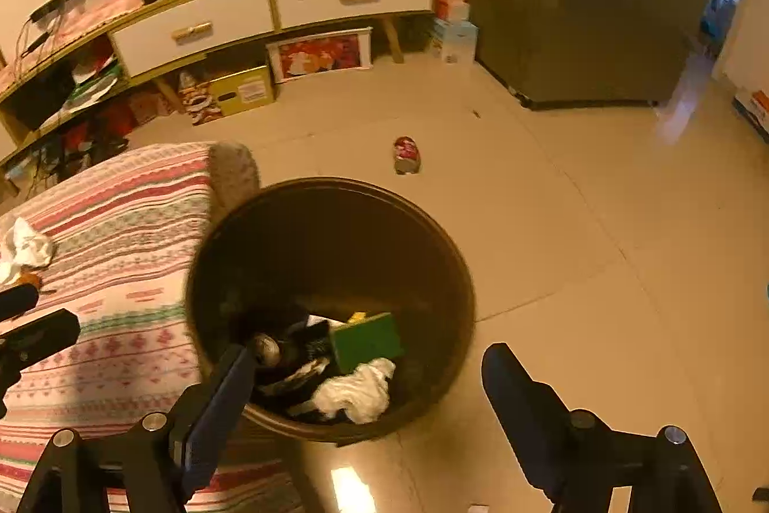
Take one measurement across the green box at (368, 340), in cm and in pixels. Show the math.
Actual size ≈ 9.0 cm
Opposite edges: (332, 352), (398, 332)
Size in pixels = sqrt((398 - 332)^2 + (352 - 332)^2) = 69 px
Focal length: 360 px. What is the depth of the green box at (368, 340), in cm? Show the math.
Distance from the camera = focal length * actual size / size in pixels = 360 * 9.0 / 69 = 47.0 cm
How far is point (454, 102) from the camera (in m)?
0.940
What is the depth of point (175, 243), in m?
0.312
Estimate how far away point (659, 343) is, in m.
0.521
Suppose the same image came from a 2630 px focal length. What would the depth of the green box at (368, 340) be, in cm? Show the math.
Distance from the camera = focal length * actual size / size in pixels = 2630 * 9.0 / 69 = 343.0 cm
